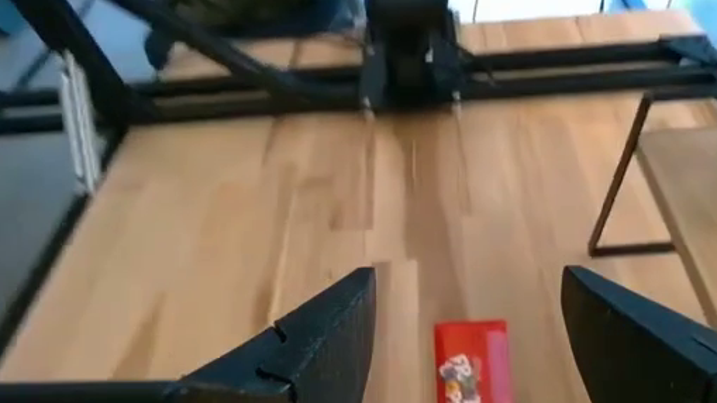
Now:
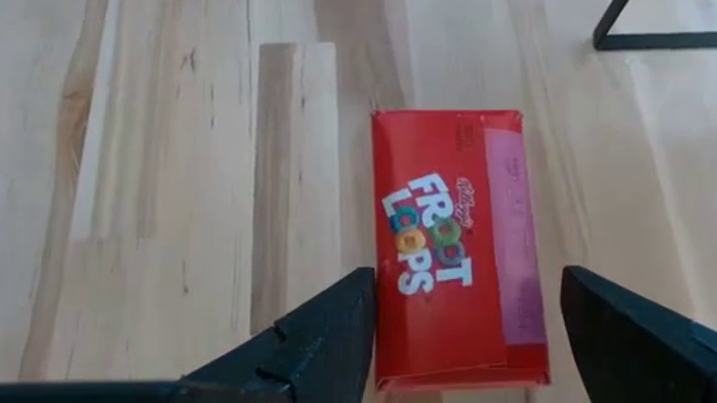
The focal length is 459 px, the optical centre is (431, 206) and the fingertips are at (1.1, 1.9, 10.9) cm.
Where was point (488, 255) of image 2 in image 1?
[488, 394]
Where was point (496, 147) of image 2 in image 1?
[492, 342]
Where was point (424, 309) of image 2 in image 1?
out of view
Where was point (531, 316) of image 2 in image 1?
out of view
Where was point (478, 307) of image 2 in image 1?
out of view
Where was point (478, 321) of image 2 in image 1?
out of view
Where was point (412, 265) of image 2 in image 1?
[452, 399]
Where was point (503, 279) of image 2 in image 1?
out of view
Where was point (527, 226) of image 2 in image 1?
[507, 381]
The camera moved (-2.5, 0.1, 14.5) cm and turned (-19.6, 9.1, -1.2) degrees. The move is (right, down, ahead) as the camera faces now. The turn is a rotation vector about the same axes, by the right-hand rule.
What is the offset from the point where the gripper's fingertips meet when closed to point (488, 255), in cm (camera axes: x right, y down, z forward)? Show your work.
In image 1: (488, 394)
Lens distortion: small
Without the rotation = (488, 394) rotated by (19.6, -9.1, 1.2) degrees = (411, 227)
Disparity in x = 411 - 488 = -77 px
Pixels from centre = 411 - 431 = -20 px
Depth = (focal length * move right - pixels from centre * move ahead) / disparity = (459 * (-2.5) - (-20) * 14.5) / (-77) = (-1147.5 - (-290)) / (-77) = -857.5 / (-77) = 11.1 cm
Right of the camera = (x - centre x) * depth / focal length = (488 - 431) * 11.1 / 459 = 1.4 cm
Down from the camera = (y - centre y) * depth / focal length = (255 - 206) * 11.1 / 459 = 1.2 cm
Offset = (right, down, depth) - fingertips = (1.4, 1.2, 11.1) - (1.1, 1.9, 10.9) = (0.3, -0.7, 0.2) cm
Between the fingers? yes
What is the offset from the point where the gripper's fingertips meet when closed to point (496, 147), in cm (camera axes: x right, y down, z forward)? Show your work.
In image 1: (492, 342)
Lens distortion: small
Without the rotation = (492, 342) rotated by (19.6, -9.1, 1.2) degrees = (416, 181)
Disparity in x = 416 - 496 = -80 px
Pixels from centre = 416 - 431 = -15 px
Depth = (focal length * move right - pixels from centre * move ahead) / disparity = (459 * (-2.5) - (-15) * 14.5) / (-80) = (-1147.5 - (-217.5)) / (-80) = -930 / (-80) = 11.6 cm
Right of the camera = (x - centre x) * depth / focal length = (496 - 431) * 11.6 / 459 = 1.6 cm
Down from the camera = (y - centre y) * depth / focal length = (147 - 206) * 11.6 / 459 = -1.5 cm
Offset = (right, down, depth) - fingertips = (1.6, -1.5, 11.6) - (1.1, 1.9, 10.9) = (0.5, -3.4, 0.7) cm
Between the fingers? no
